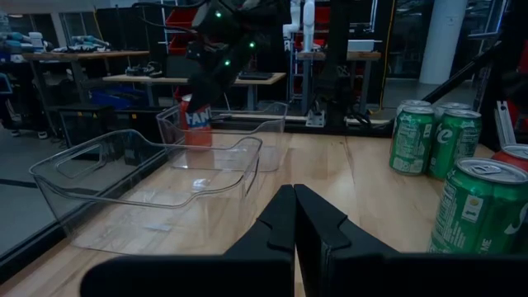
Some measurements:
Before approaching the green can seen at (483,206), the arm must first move 0.187 m to the right and 0.073 m down.
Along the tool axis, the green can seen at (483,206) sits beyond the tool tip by 0.113 m.
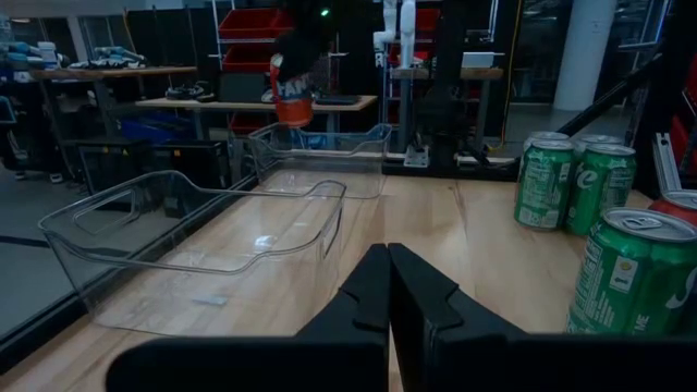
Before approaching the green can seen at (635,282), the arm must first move 0.187 m to the right and 0.081 m down.
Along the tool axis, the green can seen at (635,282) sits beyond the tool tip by 0.112 m.
